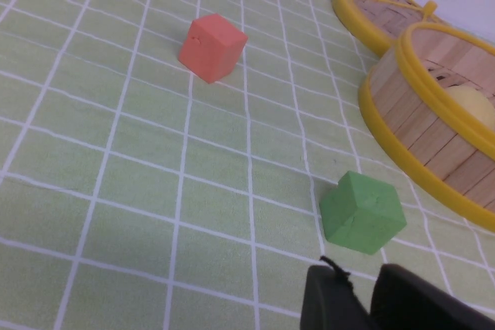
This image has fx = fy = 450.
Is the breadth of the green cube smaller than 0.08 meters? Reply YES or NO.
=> YES
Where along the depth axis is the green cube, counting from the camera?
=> From the lens, the green cube is about 0.271 meters away.
